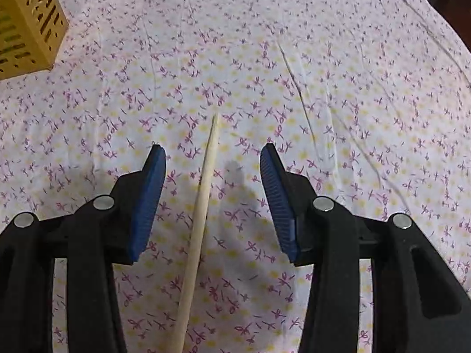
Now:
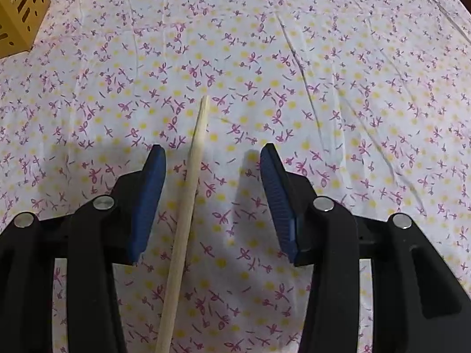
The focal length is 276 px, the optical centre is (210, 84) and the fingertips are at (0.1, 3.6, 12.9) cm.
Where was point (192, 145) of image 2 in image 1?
[206, 155]
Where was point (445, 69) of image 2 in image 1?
[429, 88]
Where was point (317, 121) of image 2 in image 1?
[312, 134]
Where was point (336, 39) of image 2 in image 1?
[330, 64]
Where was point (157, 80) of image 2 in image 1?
[174, 99]
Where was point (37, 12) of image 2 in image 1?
[57, 33]
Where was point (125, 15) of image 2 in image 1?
[142, 41]
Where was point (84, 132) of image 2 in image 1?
[108, 144]
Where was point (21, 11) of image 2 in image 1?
[44, 32]
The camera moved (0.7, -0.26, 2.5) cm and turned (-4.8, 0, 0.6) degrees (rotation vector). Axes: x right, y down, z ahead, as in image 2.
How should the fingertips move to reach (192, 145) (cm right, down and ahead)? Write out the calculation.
Same point in image 1: (206, 155)
Lens distortion: small
With the camera's turn undone = (206, 155) rotated by (4.8, 0, -0.6) degrees = (207, 131)
Parallax in x = 207 - 192 = 15 px
Pixels from centre = 207 - 210 = -3 px
Depth = (focal length · move right - pixels from centre · move ahead) / parallax = (276 · 0.7 - (-3) · 2.5) / 15 = (193.2 - (-7.5)) / 15 = 200.7 / 15 = 13.4 cm
Right of the camera = (x - centre x) · depth / focal length = (192 - 210) · 13.4 / 276 = -0.9 cm
Down from the camera = (y - centre y) · depth / focal length = (145 - 84) · 13.4 / 276 = 3.0 cm
Offset = (right, down, depth) - fingertips = (-0.9, 3.0, 13.4) - (0.1, 3.6, 12.9) = (-1.0, -0.6, 0.5) cm
Would closing now pinch that exact spot? maybe
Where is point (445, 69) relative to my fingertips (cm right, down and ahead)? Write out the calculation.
Same point in image 1: (429, 88)
Lens distortion: too large to triangulate
Depth by eye ≈ 14.8 cm
Right of the camera ≈ 17.4 cm
Down from the camera ≈ -1.1 cm
Offset = (right, down, depth) - fingertips = (17.4, -1.1, 14.8) - (0.1, 3.6, 12.9) = (17.3, -4.7, 1.9) cm
Would closing now pinch that exact spot? no
